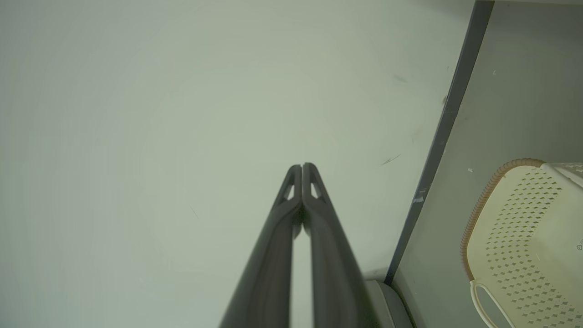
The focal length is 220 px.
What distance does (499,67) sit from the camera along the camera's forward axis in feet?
1.454

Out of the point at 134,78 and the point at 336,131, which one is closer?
the point at 134,78

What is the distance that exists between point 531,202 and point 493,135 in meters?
0.160

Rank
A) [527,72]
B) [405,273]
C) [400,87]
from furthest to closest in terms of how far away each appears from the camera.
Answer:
[405,273] > [400,87] > [527,72]

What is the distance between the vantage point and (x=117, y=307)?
0.748m

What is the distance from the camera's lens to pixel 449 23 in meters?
0.474

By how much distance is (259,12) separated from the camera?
42.3 centimetres

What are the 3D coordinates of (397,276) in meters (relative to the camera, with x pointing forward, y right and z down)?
(0.984, 0.465, 0.502)

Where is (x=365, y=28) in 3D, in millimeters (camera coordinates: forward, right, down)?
(463, 151, -278)

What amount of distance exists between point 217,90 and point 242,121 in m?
0.092

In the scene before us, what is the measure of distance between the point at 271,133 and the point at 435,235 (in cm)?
62.8

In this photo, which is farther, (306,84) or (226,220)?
(226,220)

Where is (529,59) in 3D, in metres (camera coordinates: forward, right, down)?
(0.385, 0.427, -0.186)

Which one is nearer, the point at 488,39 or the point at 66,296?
the point at 488,39

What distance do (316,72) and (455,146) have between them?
0.427 metres

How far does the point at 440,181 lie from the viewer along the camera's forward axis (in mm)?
681

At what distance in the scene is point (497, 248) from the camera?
0.421 m

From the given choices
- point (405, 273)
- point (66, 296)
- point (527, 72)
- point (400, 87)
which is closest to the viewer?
point (527, 72)

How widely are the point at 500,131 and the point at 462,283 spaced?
443 millimetres

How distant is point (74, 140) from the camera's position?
1.680ft

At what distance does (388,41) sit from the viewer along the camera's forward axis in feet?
1.591

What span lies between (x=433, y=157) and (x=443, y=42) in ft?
1.081

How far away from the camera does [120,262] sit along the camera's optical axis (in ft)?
2.193
